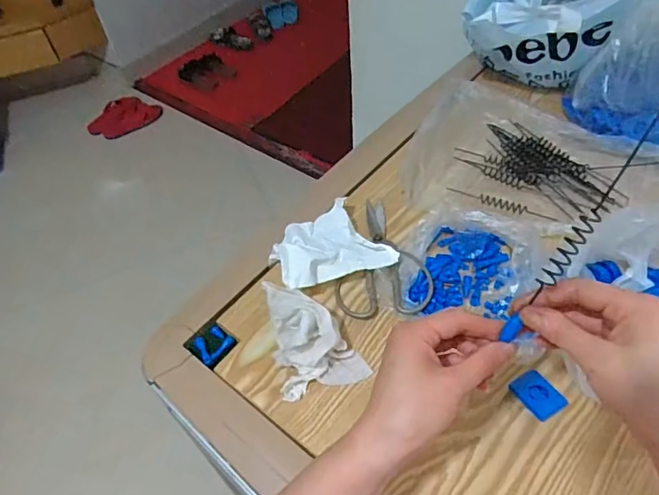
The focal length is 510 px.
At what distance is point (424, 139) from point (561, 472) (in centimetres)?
45.6

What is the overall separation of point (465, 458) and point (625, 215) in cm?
29.8

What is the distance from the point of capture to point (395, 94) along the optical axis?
144.4 centimetres

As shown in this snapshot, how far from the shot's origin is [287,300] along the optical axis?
0.54 m

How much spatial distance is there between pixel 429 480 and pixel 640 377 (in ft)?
0.78

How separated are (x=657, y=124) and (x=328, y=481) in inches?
24.61

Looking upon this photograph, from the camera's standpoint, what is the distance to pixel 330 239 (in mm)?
653

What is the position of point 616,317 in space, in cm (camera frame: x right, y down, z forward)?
(17.3, 4.2, 30.7)

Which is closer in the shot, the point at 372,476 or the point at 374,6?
the point at 372,476

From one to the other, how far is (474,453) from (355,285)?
222 mm

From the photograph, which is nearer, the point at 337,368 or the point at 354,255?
the point at 337,368

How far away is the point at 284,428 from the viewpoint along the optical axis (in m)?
0.51

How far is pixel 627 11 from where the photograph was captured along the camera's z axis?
0.61 meters

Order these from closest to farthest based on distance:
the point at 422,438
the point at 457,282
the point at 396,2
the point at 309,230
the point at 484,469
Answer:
the point at 422,438 < the point at 484,469 < the point at 457,282 < the point at 309,230 < the point at 396,2

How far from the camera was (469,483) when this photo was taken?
1.492 ft

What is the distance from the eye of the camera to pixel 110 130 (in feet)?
8.47

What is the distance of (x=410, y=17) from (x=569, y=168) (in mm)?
834

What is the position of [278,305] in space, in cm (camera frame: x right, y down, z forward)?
(-5.5, 6.1, 54.4)

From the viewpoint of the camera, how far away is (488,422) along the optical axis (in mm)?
486

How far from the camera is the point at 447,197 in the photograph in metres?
0.69

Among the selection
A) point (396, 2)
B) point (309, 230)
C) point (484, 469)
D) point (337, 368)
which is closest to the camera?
point (484, 469)

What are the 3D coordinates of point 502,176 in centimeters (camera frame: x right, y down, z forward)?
(23.8, -9.8, 70.2)

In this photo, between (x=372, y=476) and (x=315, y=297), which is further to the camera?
(x=315, y=297)
